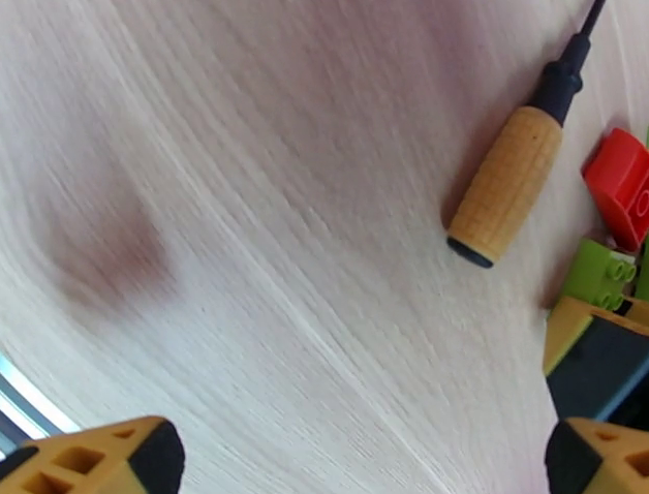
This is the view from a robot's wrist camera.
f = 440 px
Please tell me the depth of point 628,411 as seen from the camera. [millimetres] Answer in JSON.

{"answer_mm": 130}

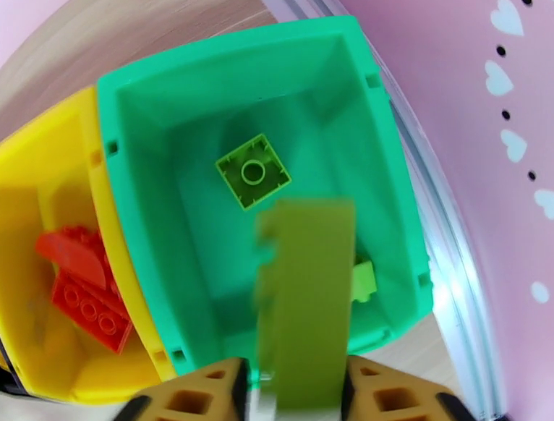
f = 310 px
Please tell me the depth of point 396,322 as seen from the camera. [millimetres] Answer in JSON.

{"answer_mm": 149}

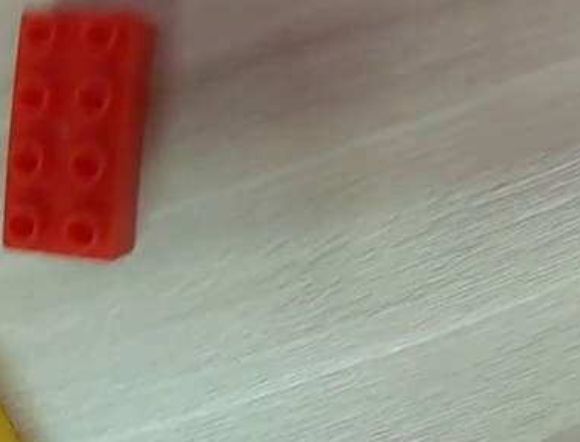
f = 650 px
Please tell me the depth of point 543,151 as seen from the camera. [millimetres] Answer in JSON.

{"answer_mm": 169}

